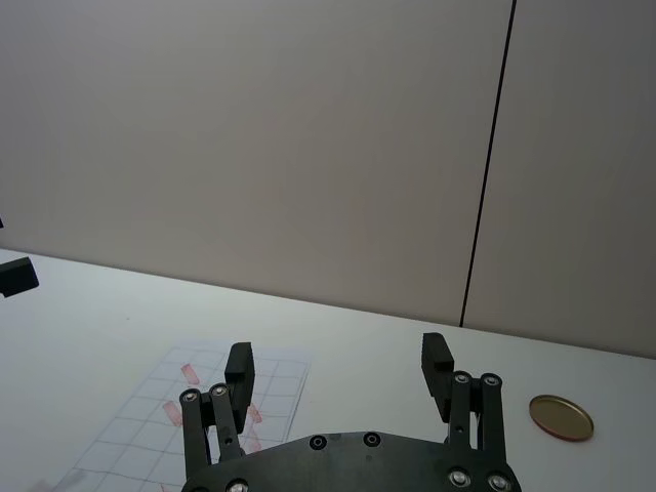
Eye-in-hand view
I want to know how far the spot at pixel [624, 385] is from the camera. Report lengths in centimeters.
About 50.6 cm from the camera.
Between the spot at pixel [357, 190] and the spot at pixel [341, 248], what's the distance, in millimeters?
That's roughly 96 mm.
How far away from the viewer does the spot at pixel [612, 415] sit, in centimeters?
Close to 46.3 cm.
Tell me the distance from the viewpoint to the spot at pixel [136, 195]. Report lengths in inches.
The spot at pixel [136, 195] sits about 27.3 in away.
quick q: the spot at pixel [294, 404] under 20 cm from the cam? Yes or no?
no
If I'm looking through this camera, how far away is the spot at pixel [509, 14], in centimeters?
Roughly 45.9 cm from the viewpoint.
